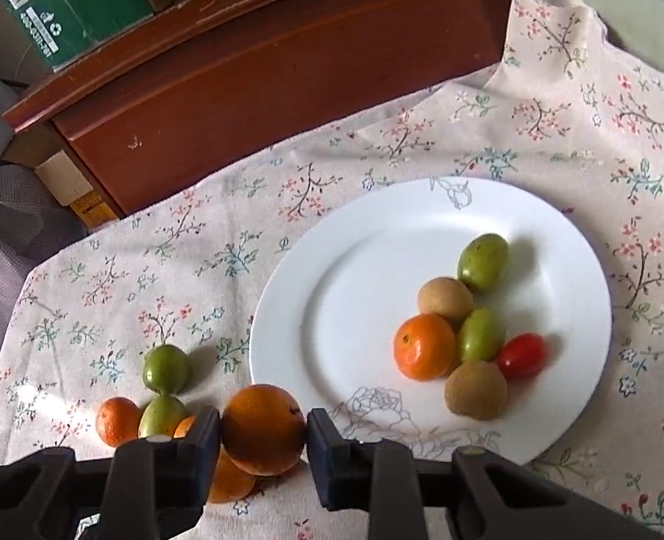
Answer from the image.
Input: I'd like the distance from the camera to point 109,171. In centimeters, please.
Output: That's 41.6 centimeters.
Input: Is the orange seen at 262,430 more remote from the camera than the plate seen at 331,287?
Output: no
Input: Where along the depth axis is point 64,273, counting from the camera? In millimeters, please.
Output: It's roughly 424 millimeters from the lens.
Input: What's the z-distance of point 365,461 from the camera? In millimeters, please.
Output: It's roughly 97 millimeters from the lens.
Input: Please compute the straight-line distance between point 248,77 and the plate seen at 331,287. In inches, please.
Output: Somewhere around 7.9 inches.
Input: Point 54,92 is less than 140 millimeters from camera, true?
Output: no
